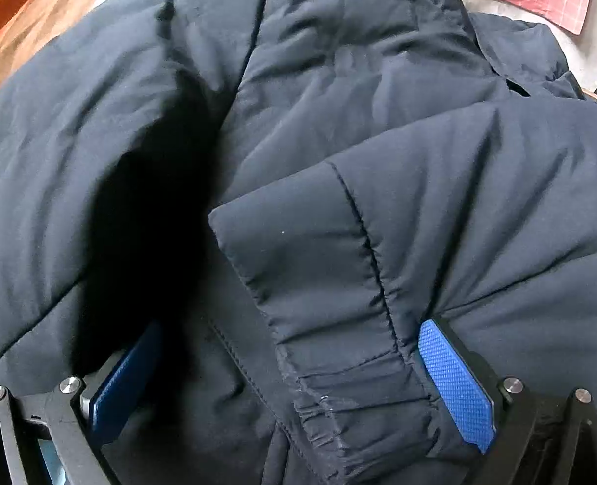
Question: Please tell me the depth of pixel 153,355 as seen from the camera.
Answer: Around 9.9 centimetres

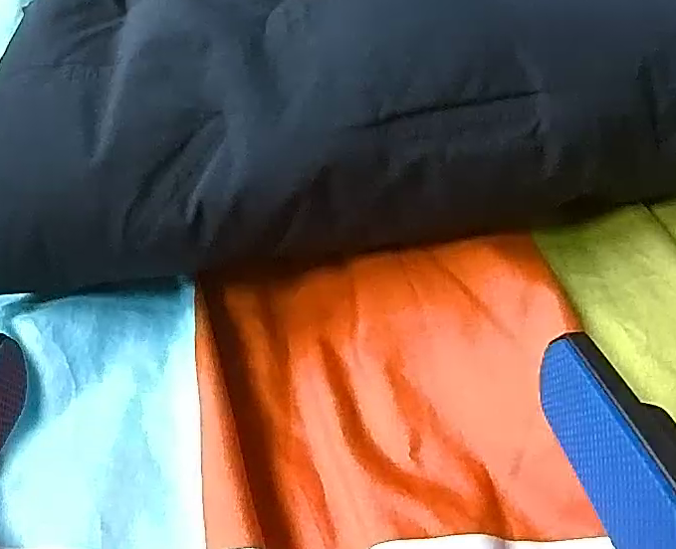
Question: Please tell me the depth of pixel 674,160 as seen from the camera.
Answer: Around 24.3 centimetres

